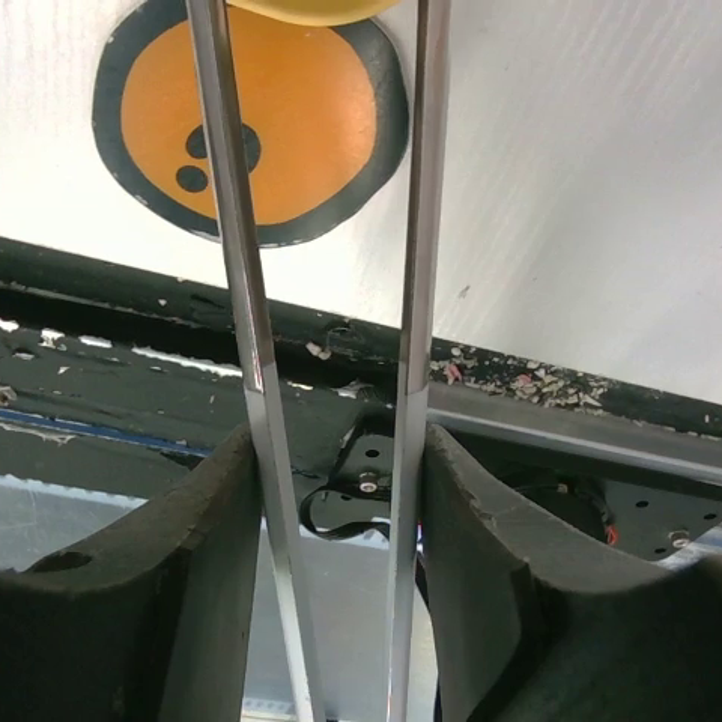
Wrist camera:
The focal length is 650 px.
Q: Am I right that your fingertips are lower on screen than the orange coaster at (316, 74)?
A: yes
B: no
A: A
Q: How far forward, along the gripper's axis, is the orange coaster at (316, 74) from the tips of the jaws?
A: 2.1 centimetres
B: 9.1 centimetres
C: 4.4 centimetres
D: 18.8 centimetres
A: B
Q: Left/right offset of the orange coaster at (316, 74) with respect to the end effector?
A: 0.7 centimetres to the left
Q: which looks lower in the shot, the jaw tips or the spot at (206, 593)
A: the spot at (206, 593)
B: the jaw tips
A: A
